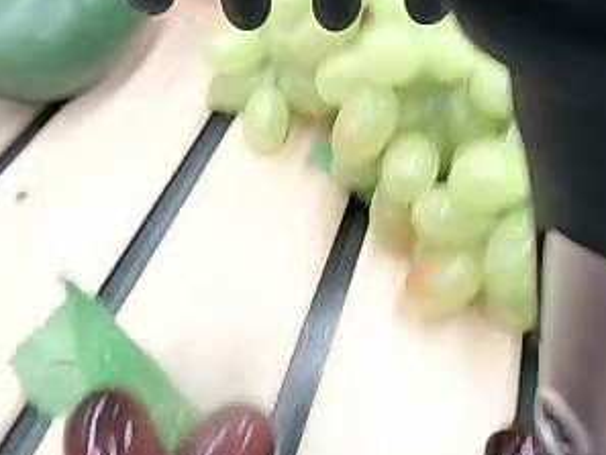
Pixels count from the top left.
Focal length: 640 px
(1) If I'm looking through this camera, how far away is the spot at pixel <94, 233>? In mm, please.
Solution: It's roughly 265 mm from the lens.
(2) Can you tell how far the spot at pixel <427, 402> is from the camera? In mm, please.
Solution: Maybe 230 mm.
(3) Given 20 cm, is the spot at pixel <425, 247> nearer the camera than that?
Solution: no
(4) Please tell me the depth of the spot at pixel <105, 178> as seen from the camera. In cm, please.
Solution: That's 28.3 cm.
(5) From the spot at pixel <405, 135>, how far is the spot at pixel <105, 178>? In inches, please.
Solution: Looks like 5.2 in.
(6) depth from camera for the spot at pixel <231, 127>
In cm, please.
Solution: Depth: 30.7 cm.
